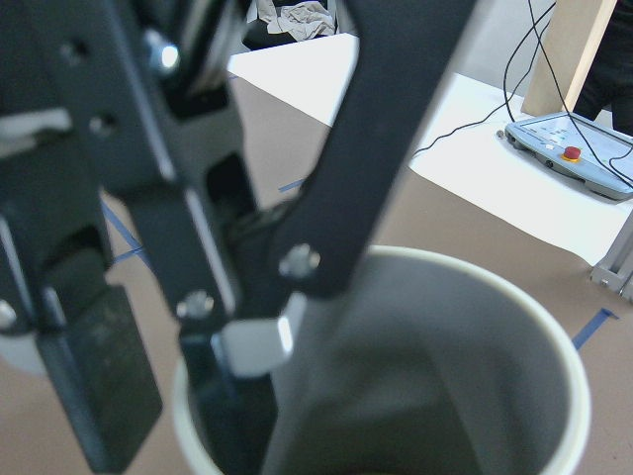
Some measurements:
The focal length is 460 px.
Say the depth of the surface at (66,122). [inches]
=> That's 3.1 inches.
How far is the surface at (611,93) from me, looking through this camera, in inches?
=> Roughly 50.2 inches from the viewpoint.
For this image, determine the depth of the surface at (466,179). [inches]
=> 35.2 inches or so.
How far is the surface at (611,93) to the surface at (217,271), in inches?
=> About 59.6 inches, straight-line.
The surface at (5,305) from the surface at (466,179), distance, in inches?
=> Around 34.9 inches, point to point.
Work out whether the surface at (217,271) or the surface at (556,160) is the more distant one.
=> That's the surface at (556,160).
Taking 6 inches as the threshold, is the surface at (538,347) beyond it from the camera? (Y/N)
=> N
